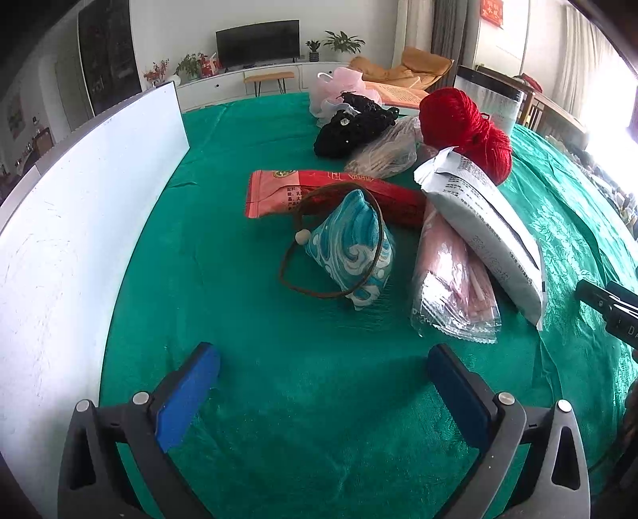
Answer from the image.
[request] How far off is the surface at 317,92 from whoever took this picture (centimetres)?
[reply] 24.4 cm.
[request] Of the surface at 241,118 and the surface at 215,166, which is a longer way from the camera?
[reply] The surface at 241,118.
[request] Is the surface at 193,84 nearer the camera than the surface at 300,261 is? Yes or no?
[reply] No.
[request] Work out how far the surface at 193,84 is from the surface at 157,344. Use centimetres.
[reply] 285.8 cm.
